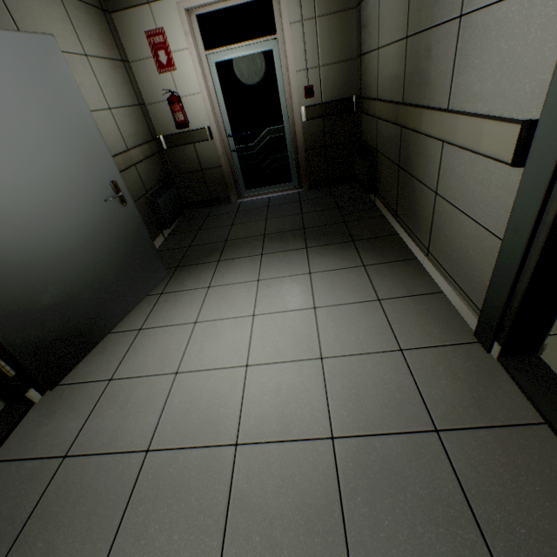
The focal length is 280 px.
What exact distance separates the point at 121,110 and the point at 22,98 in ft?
6.25

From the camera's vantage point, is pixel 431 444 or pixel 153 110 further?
pixel 153 110

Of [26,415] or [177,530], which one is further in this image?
[26,415]

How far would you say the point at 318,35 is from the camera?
3561 millimetres

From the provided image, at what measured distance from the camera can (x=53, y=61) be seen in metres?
1.93

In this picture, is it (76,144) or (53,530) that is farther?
(76,144)

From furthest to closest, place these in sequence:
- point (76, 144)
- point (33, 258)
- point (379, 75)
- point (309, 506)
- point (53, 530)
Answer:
point (379, 75)
point (76, 144)
point (33, 258)
point (53, 530)
point (309, 506)

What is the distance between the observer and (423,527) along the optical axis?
3.54 ft

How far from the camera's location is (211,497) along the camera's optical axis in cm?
129

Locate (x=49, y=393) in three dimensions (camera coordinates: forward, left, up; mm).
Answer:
(1982, 1632, -821)

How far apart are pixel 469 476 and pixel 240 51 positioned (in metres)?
4.89

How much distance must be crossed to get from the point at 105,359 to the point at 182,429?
3.34 ft

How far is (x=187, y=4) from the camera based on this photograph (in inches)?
134

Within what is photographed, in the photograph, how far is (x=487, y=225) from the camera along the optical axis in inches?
60.3

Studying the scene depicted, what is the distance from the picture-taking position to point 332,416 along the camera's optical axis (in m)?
1.49

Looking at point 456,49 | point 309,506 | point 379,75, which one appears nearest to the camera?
point 309,506

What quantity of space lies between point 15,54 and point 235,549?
294cm

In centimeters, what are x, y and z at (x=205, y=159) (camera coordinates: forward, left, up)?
(444, 116, 189)

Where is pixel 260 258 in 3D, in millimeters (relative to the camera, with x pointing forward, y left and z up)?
(3047, 195, 224)

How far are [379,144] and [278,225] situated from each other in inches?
60.2

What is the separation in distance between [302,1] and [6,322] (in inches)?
176

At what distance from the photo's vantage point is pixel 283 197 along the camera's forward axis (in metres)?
4.58

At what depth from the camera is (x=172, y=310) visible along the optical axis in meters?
2.54
